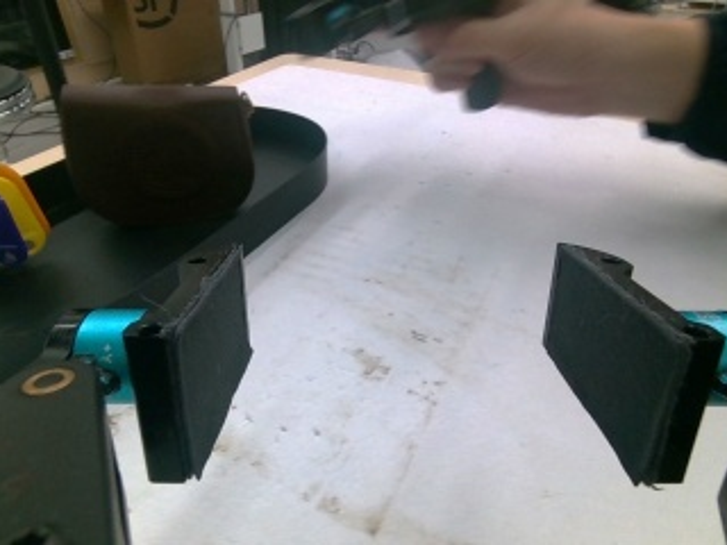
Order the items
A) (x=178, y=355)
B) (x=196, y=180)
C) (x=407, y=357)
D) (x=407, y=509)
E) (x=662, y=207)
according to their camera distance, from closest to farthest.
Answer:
(x=178, y=355) < (x=407, y=509) < (x=407, y=357) < (x=196, y=180) < (x=662, y=207)

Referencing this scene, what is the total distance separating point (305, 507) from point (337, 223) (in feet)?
0.639

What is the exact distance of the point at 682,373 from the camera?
71 millimetres

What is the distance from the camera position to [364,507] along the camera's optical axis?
18.1 cm

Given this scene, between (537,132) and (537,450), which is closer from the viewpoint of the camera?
(537,450)

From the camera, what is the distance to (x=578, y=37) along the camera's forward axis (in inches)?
11.25

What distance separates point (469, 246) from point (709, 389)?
24.7cm

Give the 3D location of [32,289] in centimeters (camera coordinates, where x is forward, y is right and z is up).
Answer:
(27.4, -18.8, -1.0)

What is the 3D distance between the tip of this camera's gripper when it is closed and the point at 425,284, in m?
0.172

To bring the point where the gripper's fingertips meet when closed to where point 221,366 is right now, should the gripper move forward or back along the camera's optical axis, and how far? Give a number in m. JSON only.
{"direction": "back", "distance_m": 0.023}

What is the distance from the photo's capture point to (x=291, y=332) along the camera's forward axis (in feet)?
0.827

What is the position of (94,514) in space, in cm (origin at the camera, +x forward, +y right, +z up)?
(4.6, -2.6, -2.3)

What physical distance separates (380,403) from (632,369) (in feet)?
0.485

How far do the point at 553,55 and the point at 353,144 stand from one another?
0.192 m

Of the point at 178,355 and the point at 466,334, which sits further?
the point at 466,334

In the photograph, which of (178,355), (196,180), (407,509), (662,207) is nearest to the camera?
(178,355)

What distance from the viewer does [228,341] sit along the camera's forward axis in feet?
0.311

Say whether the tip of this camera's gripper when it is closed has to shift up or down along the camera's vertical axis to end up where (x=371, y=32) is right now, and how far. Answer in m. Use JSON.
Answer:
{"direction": "up", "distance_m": 0.139}

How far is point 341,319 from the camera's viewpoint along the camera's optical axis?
261 millimetres

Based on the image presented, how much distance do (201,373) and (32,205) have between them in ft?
0.816

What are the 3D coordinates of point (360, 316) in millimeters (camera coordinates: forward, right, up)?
(262, -2, -23)

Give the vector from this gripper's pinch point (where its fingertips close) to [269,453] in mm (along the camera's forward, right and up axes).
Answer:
(84, -46, -66)

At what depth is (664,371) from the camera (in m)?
0.074

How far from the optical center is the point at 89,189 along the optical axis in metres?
0.293

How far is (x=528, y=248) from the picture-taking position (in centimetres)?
31.4

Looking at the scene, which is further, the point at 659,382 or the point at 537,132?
the point at 537,132

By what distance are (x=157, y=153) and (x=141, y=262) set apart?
0.066 meters
